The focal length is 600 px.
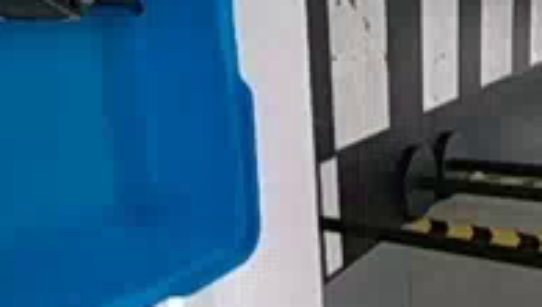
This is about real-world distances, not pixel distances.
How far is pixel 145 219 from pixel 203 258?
0.209 feet

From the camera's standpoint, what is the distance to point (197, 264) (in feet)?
1.24

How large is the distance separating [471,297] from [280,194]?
220.2 cm

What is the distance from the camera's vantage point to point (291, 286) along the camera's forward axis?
0.58m

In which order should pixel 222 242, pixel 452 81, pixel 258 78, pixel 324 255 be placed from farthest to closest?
pixel 452 81 → pixel 324 255 → pixel 258 78 → pixel 222 242

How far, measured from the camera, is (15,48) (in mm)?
345

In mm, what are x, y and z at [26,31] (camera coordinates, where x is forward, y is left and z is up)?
(349, 139, 69)

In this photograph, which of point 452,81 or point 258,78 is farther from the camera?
point 452,81

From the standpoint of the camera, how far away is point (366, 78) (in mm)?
2211

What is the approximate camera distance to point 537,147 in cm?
427.7

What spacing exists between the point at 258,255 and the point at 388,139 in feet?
6.35

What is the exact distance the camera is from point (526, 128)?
401.6cm

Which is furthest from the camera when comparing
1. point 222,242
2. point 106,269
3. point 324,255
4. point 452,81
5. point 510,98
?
point 510,98

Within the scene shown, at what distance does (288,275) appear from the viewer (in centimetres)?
57.7

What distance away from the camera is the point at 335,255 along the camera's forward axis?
214.6 centimetres

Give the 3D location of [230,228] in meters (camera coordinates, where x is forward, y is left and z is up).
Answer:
(0.411, 0.027, -0.052)

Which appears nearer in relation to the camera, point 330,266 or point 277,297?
point 277,297

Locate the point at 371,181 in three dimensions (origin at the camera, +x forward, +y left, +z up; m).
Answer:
(2.324, -0.395, -0.110)

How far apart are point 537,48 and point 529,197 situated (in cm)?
214.3

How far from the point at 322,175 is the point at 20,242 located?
1.70 m

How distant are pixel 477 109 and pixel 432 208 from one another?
77.3 cm

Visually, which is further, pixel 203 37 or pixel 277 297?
pixel 277 297

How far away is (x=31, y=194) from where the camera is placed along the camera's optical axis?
0.36 m
